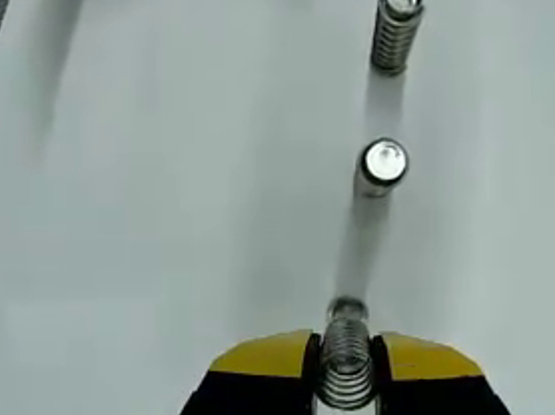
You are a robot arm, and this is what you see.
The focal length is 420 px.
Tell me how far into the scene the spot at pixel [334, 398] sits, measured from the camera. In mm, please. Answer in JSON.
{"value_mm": 99}
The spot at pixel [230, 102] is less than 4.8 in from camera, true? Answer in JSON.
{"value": false}
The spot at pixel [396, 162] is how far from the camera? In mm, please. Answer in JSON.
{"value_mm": 115}
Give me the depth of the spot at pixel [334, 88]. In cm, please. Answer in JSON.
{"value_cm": 17.7}
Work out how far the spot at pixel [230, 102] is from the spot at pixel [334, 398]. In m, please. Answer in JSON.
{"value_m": 0.132}
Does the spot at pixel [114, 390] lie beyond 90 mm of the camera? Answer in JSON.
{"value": true}
